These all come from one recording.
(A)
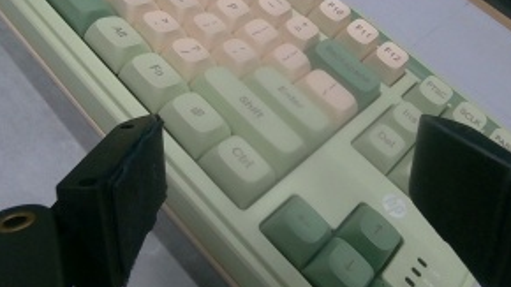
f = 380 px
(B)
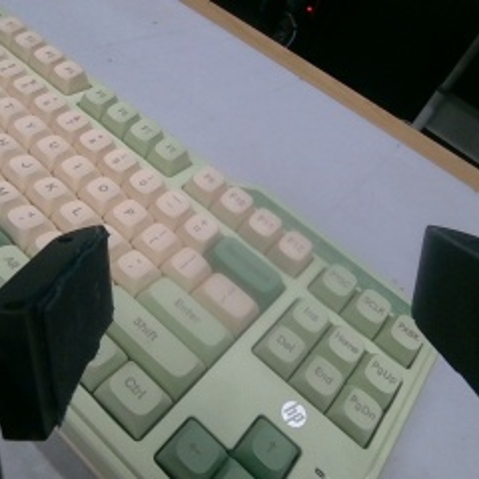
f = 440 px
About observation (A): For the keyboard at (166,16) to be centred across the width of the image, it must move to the right.
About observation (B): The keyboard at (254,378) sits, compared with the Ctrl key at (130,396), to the right in the photo.
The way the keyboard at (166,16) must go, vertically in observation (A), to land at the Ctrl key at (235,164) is down.
